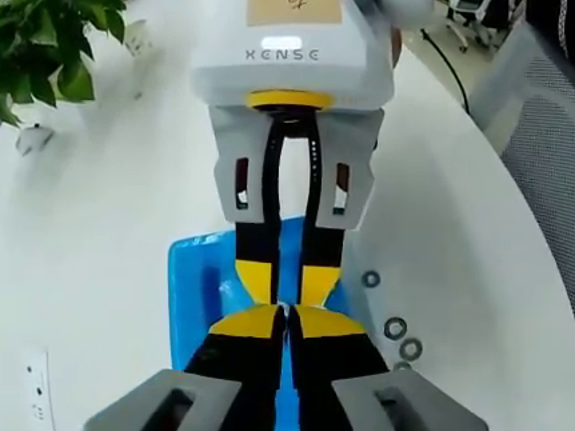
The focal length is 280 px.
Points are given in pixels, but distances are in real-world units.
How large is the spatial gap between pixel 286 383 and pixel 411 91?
37.3 centimetres

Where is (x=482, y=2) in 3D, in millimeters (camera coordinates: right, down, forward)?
(1433, -1460, 1205)

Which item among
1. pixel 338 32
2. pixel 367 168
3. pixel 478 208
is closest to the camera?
pixel 338 32

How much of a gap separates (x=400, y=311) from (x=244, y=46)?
0.723ft

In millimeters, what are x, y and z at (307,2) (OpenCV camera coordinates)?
(6, -56, 59)

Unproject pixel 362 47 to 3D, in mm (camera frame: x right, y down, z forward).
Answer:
(20, -43, 61)

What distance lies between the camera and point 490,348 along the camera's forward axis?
0.583 feet

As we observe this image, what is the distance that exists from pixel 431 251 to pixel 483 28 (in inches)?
95.94

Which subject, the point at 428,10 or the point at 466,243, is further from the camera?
the point at 466,243

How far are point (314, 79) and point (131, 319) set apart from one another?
0.876 feet

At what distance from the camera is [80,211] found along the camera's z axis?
304 mm

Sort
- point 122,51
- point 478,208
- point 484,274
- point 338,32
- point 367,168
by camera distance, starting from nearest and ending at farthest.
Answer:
point 338,32 < point 367,168 < point 484,274 < point 478,208 < point 122,51

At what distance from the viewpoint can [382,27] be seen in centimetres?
8.2

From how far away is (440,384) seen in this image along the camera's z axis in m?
0.174

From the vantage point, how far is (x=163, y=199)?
11.65 inches

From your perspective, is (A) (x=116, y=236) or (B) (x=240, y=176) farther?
(A) (x=116, y=236)

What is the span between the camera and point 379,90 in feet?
0.257

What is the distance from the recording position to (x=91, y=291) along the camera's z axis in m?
0.248

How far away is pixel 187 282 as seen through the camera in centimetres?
21.0

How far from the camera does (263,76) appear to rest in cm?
6.9

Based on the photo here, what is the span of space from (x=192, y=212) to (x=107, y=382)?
0.675 ft

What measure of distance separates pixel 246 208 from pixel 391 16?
0.114m
